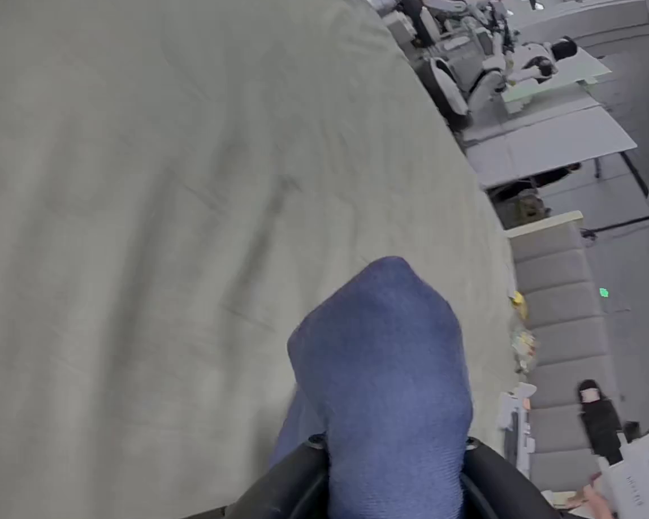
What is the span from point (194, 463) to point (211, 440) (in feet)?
0.064

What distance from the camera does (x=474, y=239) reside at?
0.826 meters

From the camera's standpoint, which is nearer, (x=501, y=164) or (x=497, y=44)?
(x=497, y=44)

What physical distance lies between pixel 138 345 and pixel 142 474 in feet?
0.241

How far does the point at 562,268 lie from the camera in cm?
107.2

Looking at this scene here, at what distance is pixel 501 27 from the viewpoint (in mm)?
1978

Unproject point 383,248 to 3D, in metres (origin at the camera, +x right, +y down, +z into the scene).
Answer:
(0.074, -0.014, 0.406)

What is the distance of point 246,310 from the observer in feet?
0.757

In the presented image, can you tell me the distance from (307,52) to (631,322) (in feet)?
25.093

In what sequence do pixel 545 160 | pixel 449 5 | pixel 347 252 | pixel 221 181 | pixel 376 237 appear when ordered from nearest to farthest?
pixel 221 181, pixel 347 252, pixel 376 237, pixel 545 160, pixel 449 5

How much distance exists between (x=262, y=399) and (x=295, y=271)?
11.1 centimetres

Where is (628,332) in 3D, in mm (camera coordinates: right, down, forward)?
(6153, 1438, 4406)

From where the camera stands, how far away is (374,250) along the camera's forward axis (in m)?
0.389

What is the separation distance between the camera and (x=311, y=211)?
314mm

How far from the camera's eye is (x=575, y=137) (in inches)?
92.78

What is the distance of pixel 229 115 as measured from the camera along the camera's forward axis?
261 millimetres

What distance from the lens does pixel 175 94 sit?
0.725ft

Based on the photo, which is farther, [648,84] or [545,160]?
[648,84]

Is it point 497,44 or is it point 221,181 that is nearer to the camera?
point 221,181

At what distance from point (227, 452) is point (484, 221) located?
106.3cm

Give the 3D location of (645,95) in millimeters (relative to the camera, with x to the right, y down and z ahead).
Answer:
(6764, -4007, 4017)

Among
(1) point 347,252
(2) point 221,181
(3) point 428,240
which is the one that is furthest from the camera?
(3) point 428,240

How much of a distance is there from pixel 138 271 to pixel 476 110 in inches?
128.48
